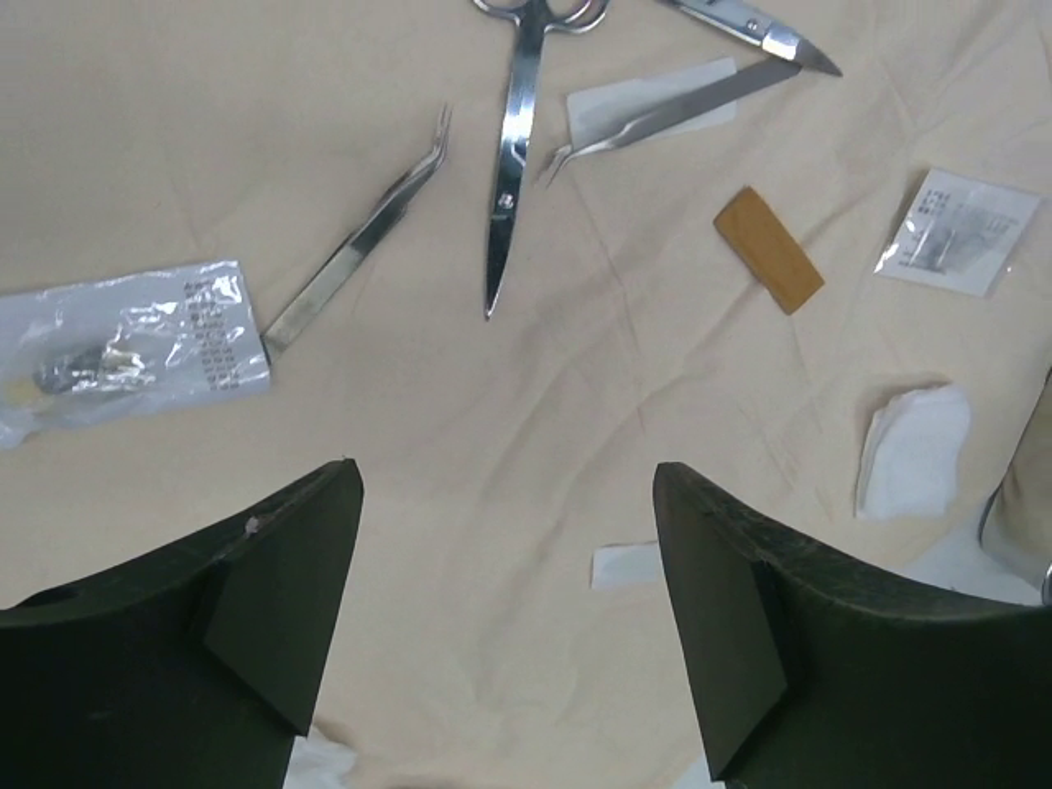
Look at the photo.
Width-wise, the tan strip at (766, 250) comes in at 2 centimeters.
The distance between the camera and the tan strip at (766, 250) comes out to 27 centimeters.
